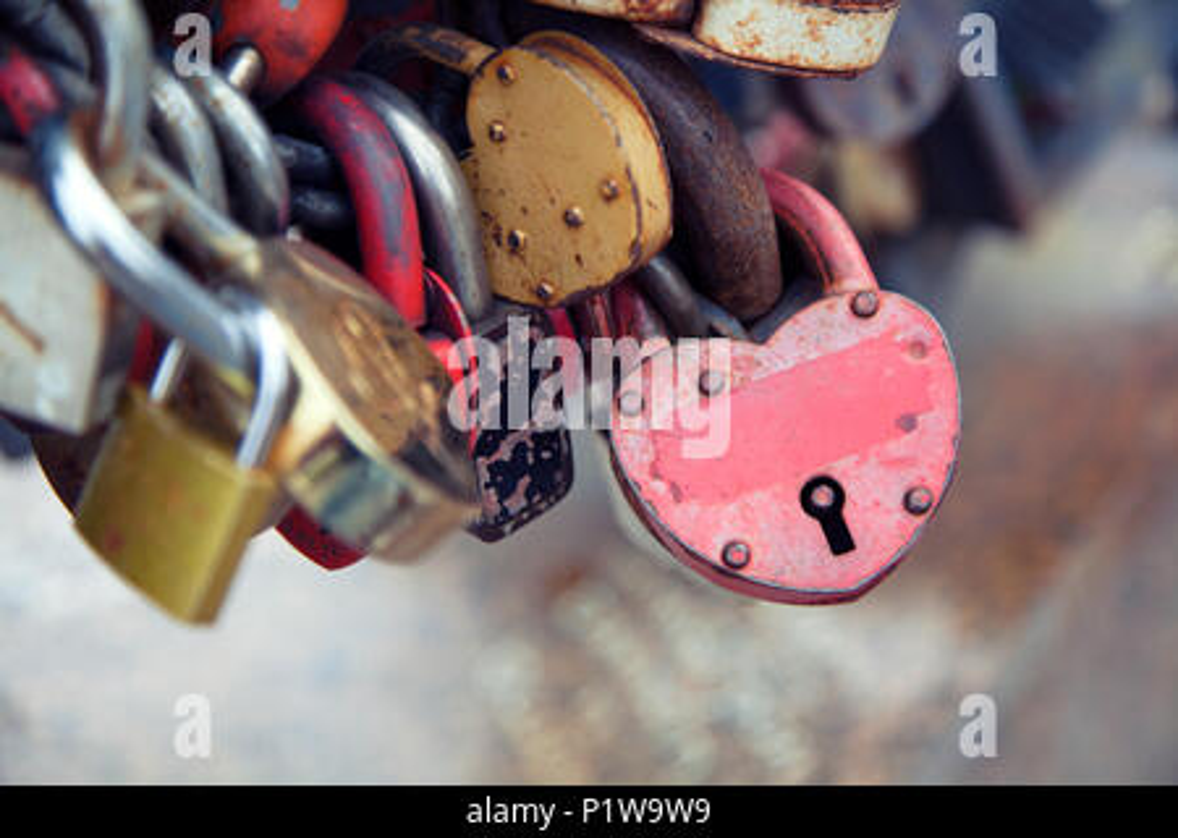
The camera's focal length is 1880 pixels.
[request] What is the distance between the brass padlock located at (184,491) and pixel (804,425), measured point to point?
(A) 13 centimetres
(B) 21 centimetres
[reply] A
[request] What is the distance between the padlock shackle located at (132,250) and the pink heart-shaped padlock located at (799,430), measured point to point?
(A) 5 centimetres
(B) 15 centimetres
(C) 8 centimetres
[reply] B
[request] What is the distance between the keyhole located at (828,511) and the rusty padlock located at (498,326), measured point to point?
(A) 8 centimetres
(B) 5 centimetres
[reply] A
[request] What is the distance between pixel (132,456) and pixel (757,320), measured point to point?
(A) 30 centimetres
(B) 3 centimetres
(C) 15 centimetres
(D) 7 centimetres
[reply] C
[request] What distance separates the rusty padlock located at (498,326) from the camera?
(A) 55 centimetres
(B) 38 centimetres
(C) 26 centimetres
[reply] B
